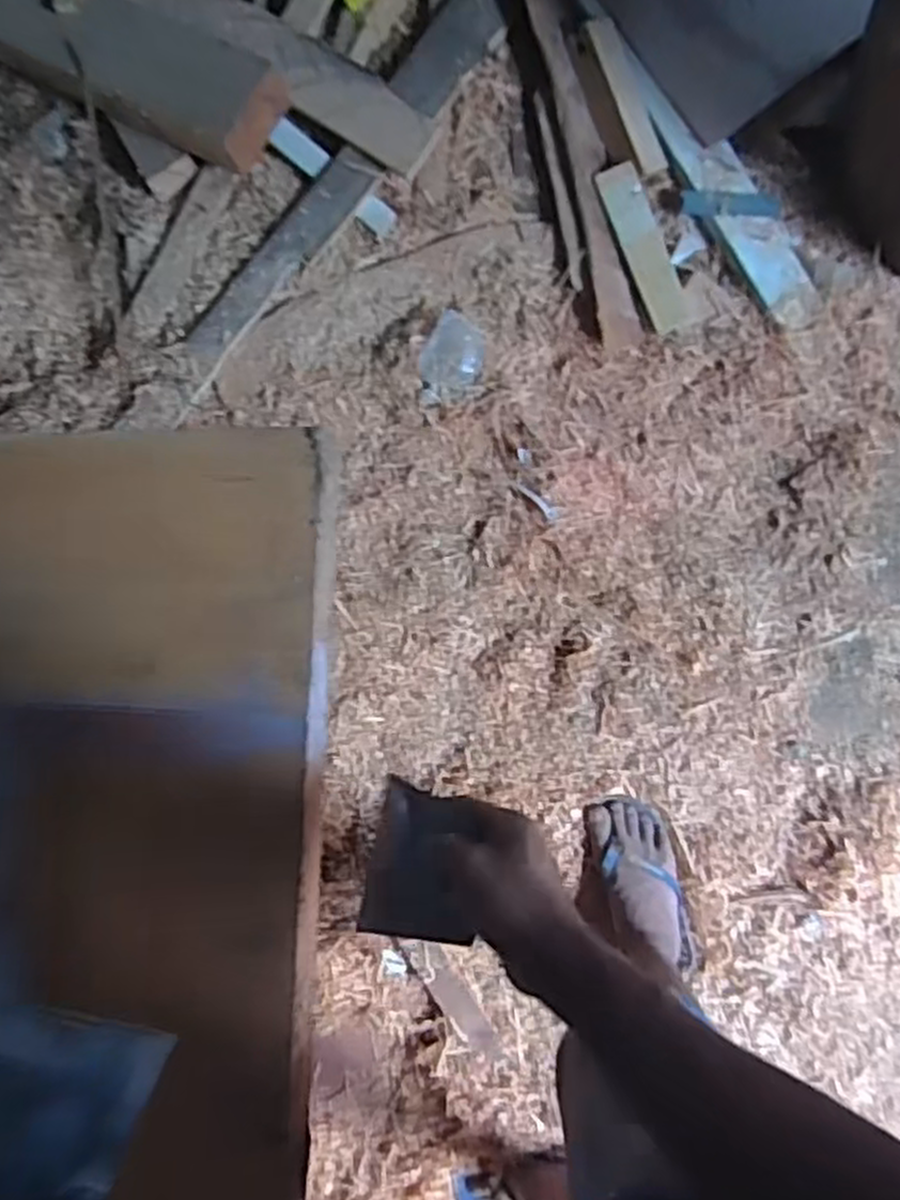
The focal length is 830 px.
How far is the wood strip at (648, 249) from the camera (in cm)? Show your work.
Opposite edges: (611, 166), (675, 332)
True size: about 25.0 cm
Size in pixels = sqrt((675 - 611)^2 + (332 - 166)^2) = 178 px
Distance from the camera = focal length * true size / size in pixels = 830 * 25.0 / 178 = 116.6 cm
